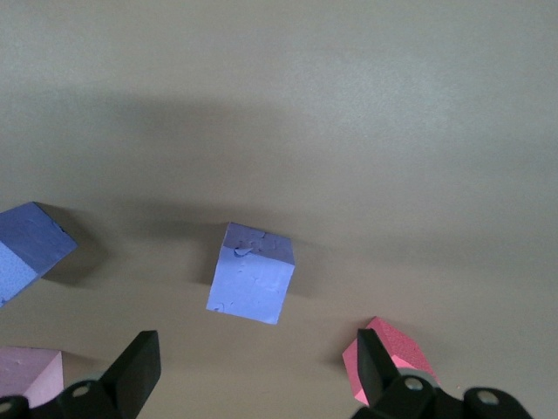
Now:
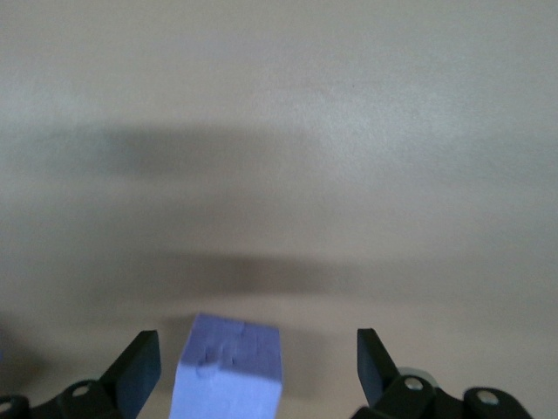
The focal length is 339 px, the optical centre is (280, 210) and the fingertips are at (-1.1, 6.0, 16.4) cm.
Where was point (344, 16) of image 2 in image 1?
out of view
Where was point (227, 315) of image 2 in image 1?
[252, 226]
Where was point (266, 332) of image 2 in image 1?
[281, 239]
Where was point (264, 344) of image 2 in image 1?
[280, 245]
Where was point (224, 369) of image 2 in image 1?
[254, 253]
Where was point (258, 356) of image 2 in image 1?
[276, 250]
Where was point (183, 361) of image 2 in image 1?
[225, 245]
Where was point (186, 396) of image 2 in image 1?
[225, 268]
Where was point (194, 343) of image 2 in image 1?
[230, 237]
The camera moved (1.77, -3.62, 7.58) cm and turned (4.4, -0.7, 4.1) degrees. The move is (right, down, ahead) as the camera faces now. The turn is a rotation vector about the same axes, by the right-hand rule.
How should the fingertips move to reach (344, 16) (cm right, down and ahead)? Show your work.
Match in image 1: out of view, so can't triangulate
Depth by eye ~ 20.7 cm
Right of the camera ~ 3.9 cm
Down from the camera ~ -12.0 cm
Offset = (right, down, depth) - fingertips = (3.9, -12.0, 20.7) - (-1.1, 6.0, 16.4) = (5.0, -18.0, 4.3) cm
Is that point where the fingertips would close? no
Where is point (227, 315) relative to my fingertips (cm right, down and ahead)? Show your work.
Match in image 1: (252, 226)
Lens distortion: small
With the camera's turn undone = (252, 226) rotated by (-4.4, 0.7, -4.1) degrees = (258, 254)
Disparity in y = 254 - 315 = -61 px
Pixels from centre = 254 - 210 = 44 px
Depth = (focal length * move down - pixels from centre * move ahead) / disparity = (339 * (-3.62) - 44 * 7.58) / (-61) = (-1227.18 - 333.52) / (-61) = -1560.7 / (-61) = 25.6 cm
Right of the camera = (x - centre x) * depth / focal length = (227 - 280) * 25.6 / 339 = -4.0 cm
Down from the camera = (y - centre y) * depth / focal length = (315 - 210) * 25.6 / 339 = 7.9 cm
Offset = (right, down, depth) - fingertips = (-4.0, 7.9, 25.6) - (-1.1, 6.0, 16.4) = (-2.9, 1.9, 9.2) cm
Is that point where the fingertips would close? no
